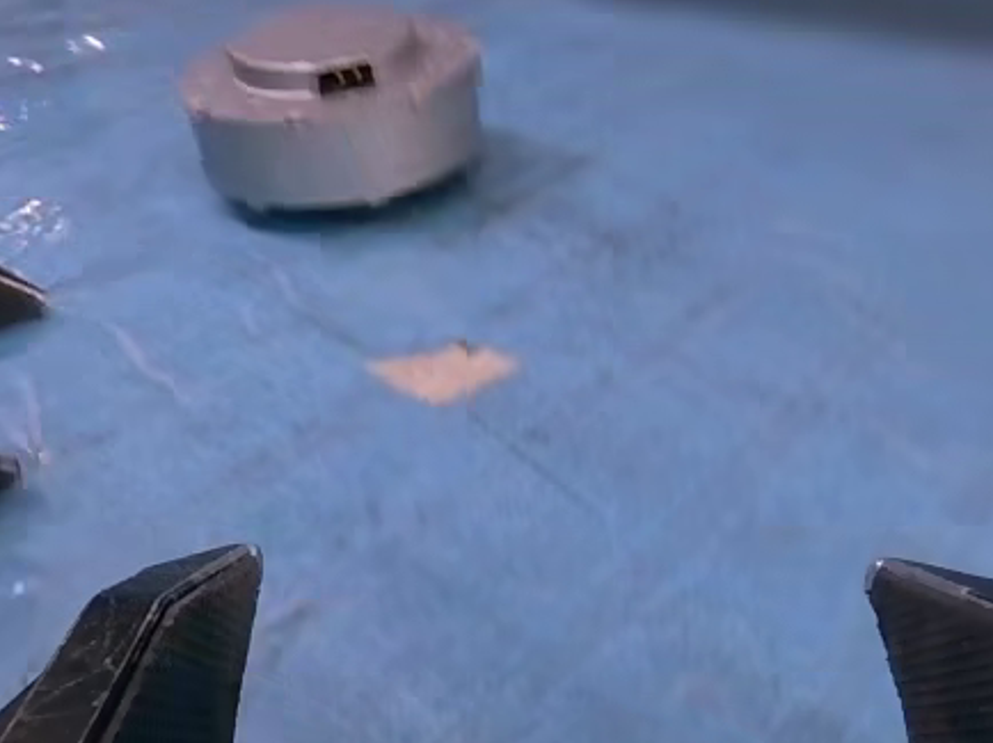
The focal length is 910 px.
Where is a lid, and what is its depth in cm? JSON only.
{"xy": [323, 44], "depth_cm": 27.1}
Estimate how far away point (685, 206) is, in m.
0.272
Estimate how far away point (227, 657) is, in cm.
9.2
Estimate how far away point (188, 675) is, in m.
0.080
